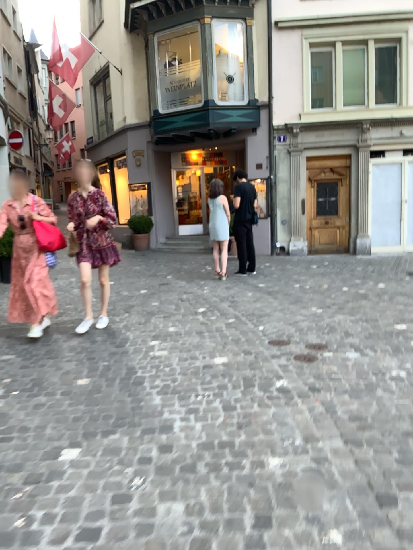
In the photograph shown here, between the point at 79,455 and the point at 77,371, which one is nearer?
the point at 79,455

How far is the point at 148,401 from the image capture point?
3.02 metres

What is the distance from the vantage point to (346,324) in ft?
14.9

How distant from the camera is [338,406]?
286 centimetres

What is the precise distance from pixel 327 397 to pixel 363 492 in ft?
3.27

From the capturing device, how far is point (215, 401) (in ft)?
9.84

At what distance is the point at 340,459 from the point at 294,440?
0.28 metres

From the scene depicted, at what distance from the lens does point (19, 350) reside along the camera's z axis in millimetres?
4078

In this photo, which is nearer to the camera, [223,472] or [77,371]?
[223,472]

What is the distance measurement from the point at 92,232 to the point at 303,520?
3.61 meters

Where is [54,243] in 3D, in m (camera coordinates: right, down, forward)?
(-1.53, -0.26, 4.66)

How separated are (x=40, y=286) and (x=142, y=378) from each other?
5.62 feet

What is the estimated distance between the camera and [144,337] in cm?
447

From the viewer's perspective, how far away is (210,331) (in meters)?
4.59

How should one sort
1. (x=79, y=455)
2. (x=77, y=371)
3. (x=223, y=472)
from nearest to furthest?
1. (x=223, y=472)
2. (x=79, y=455)
3. (x=77, y=371)

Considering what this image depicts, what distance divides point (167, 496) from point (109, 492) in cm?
26

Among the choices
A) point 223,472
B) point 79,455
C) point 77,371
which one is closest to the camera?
point 223,472

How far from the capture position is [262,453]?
235cm

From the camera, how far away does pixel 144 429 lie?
264cm

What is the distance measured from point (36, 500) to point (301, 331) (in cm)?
297

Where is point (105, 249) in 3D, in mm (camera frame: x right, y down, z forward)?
(-1037, -205, 4777)

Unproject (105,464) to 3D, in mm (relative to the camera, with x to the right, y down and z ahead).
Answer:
(-495, 965, 2279)
